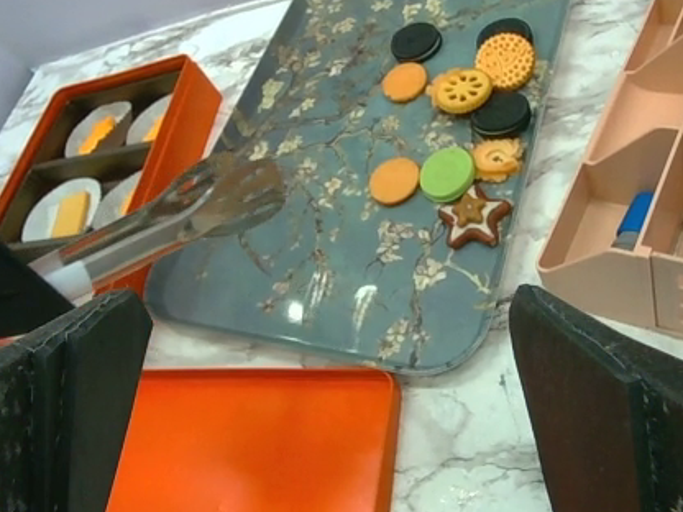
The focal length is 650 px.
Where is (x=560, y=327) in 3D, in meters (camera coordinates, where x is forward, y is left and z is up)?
(0.115, -0.039, -0.013)

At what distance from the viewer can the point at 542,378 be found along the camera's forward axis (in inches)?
4.96

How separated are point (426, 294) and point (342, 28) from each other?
337 millimetres

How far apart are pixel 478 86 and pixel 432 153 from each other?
0.211 ft

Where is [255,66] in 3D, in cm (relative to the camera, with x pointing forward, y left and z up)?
(66.1, 9.0, 19.8)

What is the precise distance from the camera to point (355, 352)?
454 millimetres

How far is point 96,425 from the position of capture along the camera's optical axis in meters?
0.124

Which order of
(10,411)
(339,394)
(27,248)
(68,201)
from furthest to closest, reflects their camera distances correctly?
(68,201), (27,248), (339,394), (10,411)

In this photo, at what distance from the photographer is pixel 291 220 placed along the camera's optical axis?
0.542 metres

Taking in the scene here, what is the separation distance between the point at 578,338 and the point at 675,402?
0.028 m

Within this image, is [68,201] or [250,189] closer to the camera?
[250,189]

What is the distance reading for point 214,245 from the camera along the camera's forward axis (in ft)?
1.859

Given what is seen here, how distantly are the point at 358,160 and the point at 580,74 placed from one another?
191mm

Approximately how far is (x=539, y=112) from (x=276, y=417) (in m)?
0.295

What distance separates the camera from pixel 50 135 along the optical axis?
0.715 meters

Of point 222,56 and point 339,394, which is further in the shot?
point 222,56

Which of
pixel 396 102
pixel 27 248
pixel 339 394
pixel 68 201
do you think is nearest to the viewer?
pixel 339 394

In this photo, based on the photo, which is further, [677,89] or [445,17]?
[445,17]

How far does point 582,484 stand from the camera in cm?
10.6

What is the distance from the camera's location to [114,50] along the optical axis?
85.5 cm

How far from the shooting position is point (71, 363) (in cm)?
11.3

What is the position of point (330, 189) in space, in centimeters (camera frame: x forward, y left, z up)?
(54.1, 0.9, 5.6)

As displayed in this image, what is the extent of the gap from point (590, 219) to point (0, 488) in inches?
15.73
